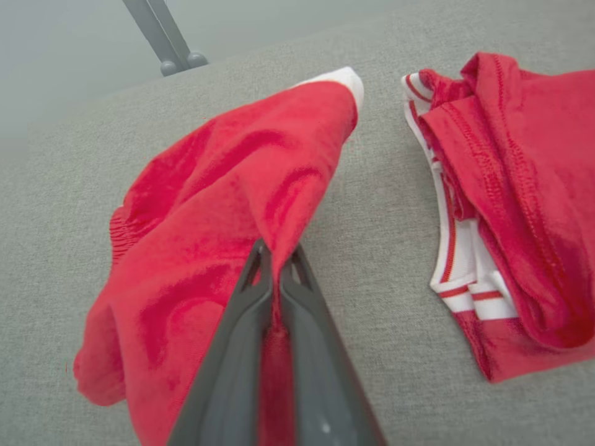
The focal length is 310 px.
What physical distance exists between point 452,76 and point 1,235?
17.17 inches

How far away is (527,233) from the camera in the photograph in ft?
0.49

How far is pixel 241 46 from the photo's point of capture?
0.62 metres

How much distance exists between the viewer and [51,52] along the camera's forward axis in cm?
59.3

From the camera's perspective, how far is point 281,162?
0.10 m

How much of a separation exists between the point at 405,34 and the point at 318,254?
9.42 inches

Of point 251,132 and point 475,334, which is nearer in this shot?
point 251,132

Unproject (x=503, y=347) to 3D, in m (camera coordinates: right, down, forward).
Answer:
(0.094, 0.058, 0.149)

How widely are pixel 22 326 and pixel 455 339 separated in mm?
302

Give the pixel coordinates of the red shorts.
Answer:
[215,204]

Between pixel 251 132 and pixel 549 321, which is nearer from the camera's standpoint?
pixel 251 132

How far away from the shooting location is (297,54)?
1.043 ft

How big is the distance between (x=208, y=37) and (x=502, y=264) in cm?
66.5

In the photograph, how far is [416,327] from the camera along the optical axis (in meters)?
0.17

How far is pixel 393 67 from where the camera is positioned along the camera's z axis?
272mm

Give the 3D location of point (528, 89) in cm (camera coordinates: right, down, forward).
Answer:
(12.9, -7.5, 18.0)

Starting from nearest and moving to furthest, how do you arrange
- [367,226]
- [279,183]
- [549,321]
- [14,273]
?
[279,183] → [549,321] → [367,226] → [14,273]

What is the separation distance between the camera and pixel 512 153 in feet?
0.52
